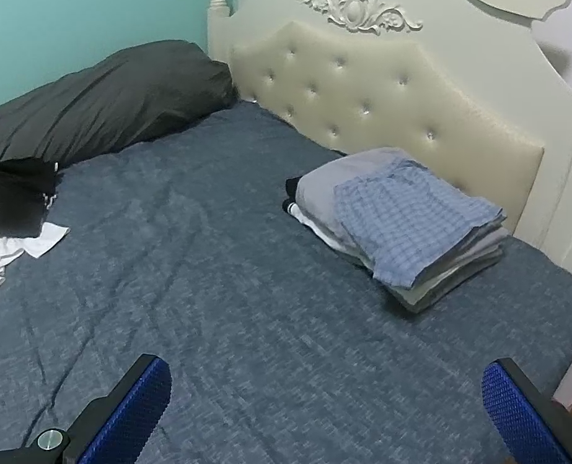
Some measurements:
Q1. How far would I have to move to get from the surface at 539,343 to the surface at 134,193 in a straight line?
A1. 901 mm.

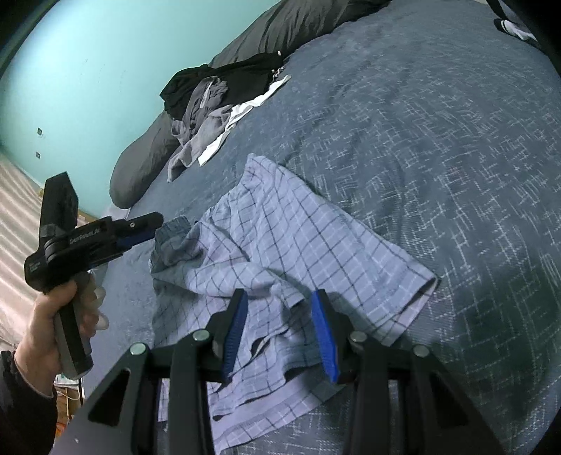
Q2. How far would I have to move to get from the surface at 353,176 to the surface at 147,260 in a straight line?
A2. 452 mm.

